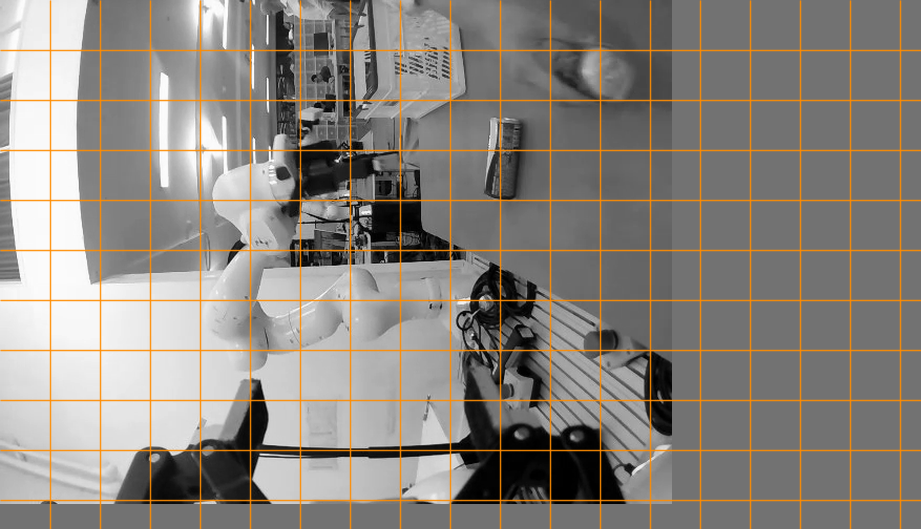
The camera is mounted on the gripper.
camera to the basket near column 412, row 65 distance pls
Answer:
0.73 m
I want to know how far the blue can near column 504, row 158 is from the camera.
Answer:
0.54 m
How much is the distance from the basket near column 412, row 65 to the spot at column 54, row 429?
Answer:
3.06 m
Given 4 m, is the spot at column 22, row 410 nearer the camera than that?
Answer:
yes
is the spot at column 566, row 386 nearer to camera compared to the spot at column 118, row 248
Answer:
yes
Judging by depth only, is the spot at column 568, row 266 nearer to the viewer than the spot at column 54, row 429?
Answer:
yes
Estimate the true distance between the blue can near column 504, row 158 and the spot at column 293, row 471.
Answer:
2.39 m
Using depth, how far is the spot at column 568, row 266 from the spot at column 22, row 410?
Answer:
3.27 m
